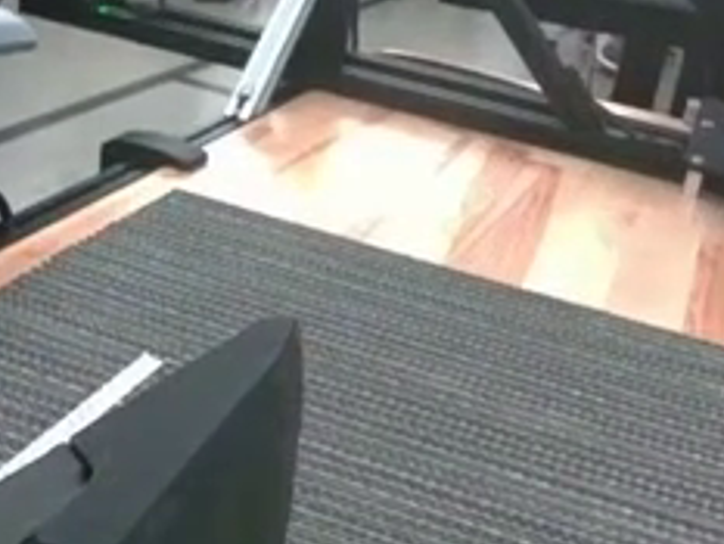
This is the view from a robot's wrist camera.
Comparing the point at (486, 362) and the point at (349, 262), the smaller distance from the camera belongs to the point at (486, 362).
The scene depth at the point at (153, 517) is 0.07 m.
The point at (588, 542) appears at a camera distance of 0.37 m.
